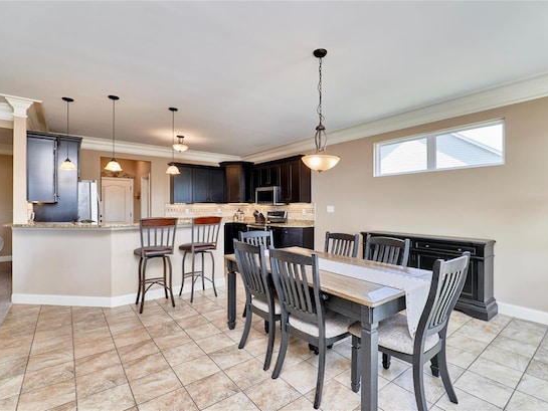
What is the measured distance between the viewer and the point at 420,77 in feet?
9.39

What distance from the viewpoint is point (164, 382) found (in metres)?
2.01

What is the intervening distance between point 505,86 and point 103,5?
152 inches

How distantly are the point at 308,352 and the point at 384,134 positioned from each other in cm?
341

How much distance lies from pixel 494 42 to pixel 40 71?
417 centimetres

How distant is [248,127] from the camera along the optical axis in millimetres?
4826

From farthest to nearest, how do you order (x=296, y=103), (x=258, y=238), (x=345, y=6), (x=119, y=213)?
1. (x=119, y=213)
2. (x=296, y=103)
3. (x=258, y=238)
4. (x=345, y=6)

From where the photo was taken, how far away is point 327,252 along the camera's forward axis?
293 cm

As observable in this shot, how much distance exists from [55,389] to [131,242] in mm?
1869

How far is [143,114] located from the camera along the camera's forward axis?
4.16 m

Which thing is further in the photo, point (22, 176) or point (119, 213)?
point (119, 213)

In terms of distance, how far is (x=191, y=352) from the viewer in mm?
2406

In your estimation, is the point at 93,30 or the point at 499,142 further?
the point at 499,142

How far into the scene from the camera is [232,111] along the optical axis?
158 inches

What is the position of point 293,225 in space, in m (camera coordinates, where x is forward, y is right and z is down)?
(5.62, 0.40, 0.40)

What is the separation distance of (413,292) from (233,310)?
70.3 inches

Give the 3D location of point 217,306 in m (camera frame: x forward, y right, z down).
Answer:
(3.44, -0.67, 1.23)

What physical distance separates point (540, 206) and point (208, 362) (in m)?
3.60

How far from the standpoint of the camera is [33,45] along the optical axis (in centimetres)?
244

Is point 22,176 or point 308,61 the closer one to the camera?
point 308,61

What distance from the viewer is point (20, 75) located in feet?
9.86

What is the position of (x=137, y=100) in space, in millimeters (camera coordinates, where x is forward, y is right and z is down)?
(3656, -1728, -1330)

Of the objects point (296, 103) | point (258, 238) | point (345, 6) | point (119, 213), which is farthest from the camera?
point (119, 213)
